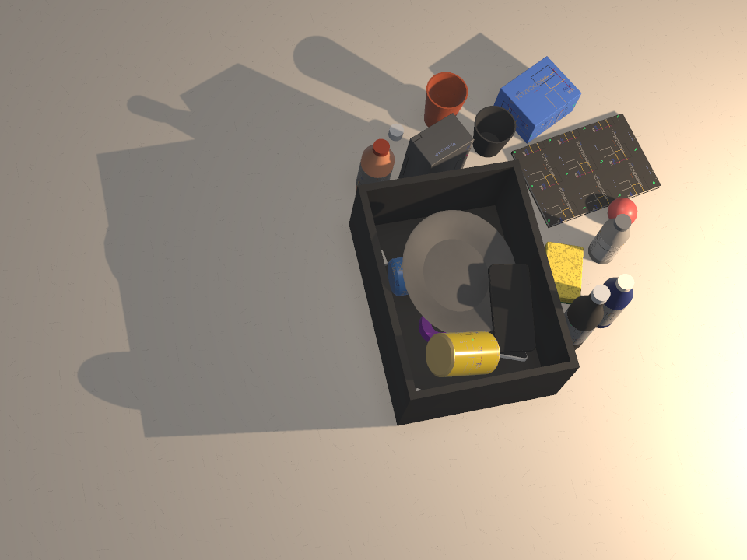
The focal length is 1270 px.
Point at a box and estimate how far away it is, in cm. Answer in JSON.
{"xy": [538, 99], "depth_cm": 245.2}
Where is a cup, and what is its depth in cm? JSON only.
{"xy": [492, 130], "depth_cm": 248.4}
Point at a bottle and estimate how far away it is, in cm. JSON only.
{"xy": [376, 163], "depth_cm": 229.4}
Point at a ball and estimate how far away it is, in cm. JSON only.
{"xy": [622, 208], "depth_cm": 240.7}
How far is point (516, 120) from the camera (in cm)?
247.8
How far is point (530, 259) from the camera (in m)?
2.282
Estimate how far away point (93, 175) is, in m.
2.371
